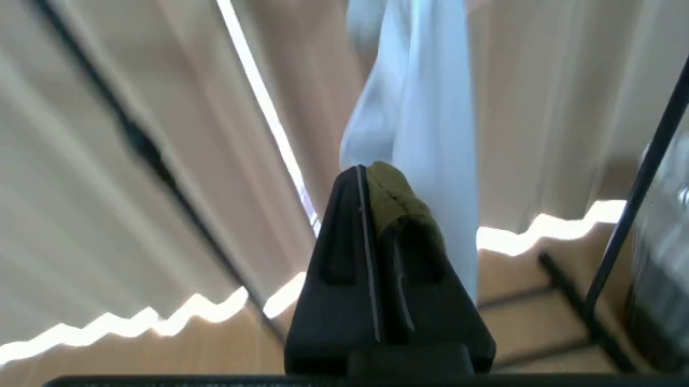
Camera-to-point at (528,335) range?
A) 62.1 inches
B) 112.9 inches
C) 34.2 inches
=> C
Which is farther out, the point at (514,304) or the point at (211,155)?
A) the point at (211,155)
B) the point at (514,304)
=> B
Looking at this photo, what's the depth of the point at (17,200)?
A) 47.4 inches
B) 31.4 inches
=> B
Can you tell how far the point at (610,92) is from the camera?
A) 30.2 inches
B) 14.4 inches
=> A
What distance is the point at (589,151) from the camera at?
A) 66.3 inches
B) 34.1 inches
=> B
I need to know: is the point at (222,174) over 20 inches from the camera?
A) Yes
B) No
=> A
